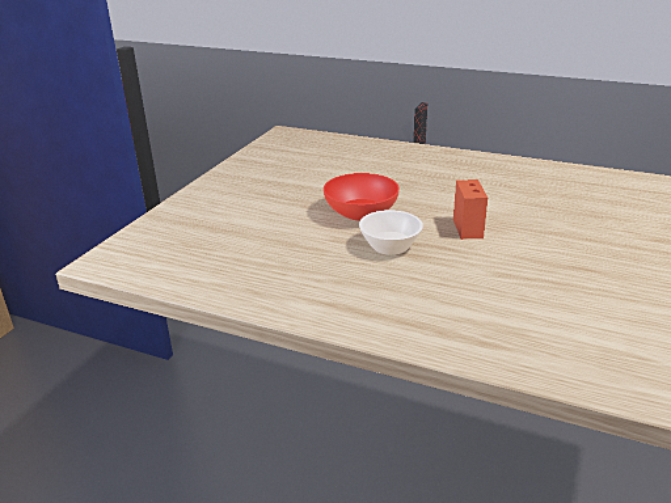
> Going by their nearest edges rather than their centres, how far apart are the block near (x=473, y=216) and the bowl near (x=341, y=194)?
Approx. 90 millimetres
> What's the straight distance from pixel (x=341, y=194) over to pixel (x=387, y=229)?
Approx. 138 millimetres
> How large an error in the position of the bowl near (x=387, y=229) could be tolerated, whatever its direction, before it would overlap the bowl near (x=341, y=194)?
Approx. 11 millimetres
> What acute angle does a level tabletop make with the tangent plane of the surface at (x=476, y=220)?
Approx. 90 deg
